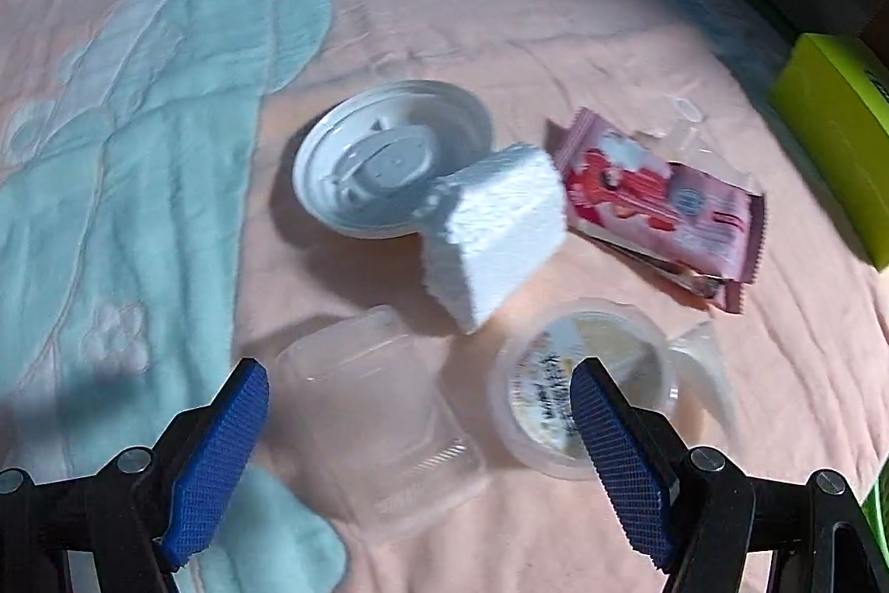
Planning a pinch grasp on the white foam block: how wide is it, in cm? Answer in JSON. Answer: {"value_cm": 7.0}
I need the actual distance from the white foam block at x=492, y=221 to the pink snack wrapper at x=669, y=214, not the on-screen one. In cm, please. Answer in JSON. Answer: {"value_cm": 12.6}
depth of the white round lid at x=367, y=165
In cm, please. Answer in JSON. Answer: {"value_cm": 23.0}
